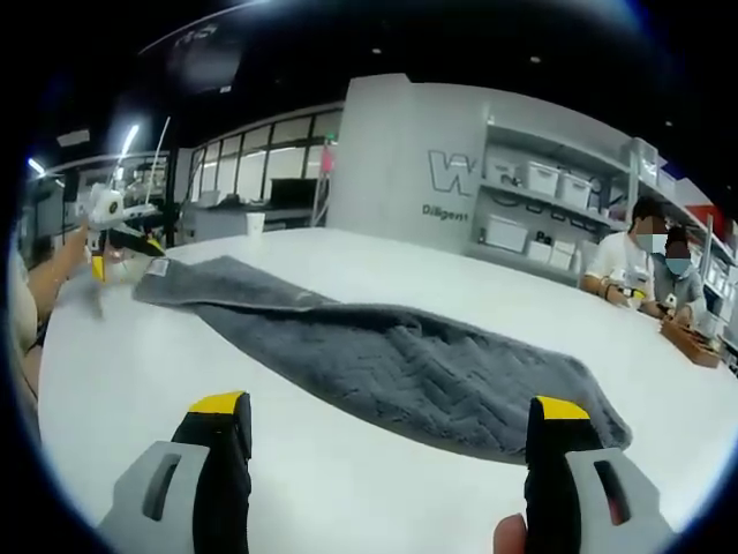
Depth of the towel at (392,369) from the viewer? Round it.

0.2m.

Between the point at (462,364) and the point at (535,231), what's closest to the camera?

The point at (462,364).

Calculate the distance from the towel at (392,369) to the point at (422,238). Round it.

2.6m.

